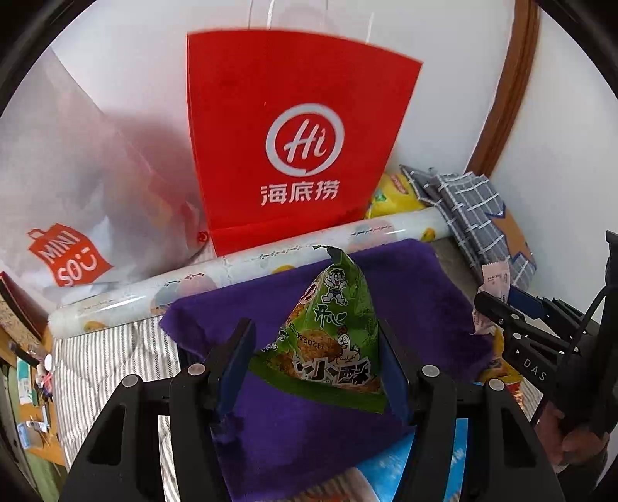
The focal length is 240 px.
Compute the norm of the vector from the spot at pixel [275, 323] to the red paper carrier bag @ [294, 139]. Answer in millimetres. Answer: approx 194 millimetres
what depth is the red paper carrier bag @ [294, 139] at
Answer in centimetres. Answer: Around 21.3 centimetres.
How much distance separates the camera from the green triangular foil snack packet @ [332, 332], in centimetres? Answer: Somewhere near 9.0 centimetres.
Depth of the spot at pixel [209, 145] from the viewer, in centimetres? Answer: 18.4 centimetres from the camera.
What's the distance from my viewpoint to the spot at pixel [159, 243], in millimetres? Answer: The spot at pixel [159, 243] sits about 220 millimetres away.
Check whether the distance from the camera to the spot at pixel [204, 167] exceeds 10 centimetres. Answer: yes
